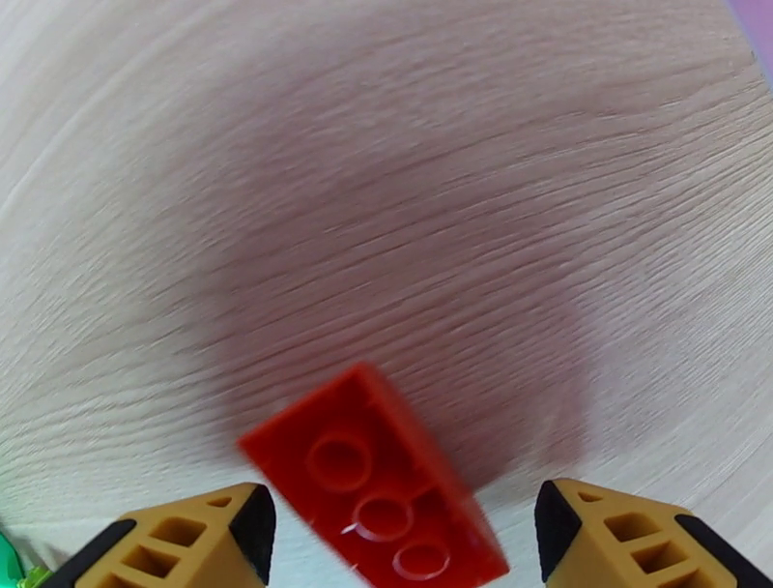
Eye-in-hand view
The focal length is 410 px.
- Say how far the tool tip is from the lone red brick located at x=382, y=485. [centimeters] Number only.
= 1.8
